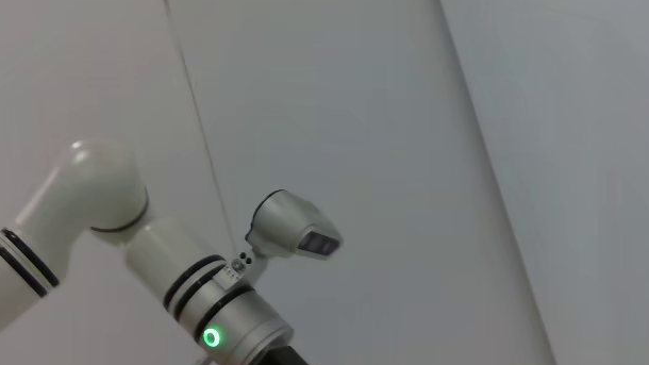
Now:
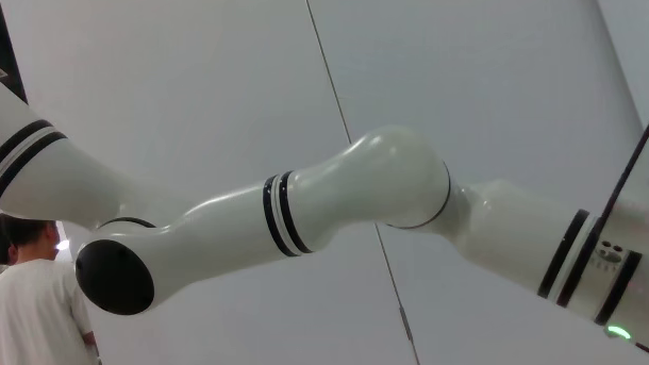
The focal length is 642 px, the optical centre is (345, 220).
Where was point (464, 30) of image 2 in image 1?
[335, 94]
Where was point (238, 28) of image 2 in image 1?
[102, 76]
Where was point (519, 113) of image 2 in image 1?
[387, 177]
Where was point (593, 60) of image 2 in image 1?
[455, 130]
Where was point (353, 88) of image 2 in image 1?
[223, 144]
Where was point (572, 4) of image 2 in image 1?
[437, 77]
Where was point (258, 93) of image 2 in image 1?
[120, 144]
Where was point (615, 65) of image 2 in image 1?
[475, 136]
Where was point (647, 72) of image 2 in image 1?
[503, 145]
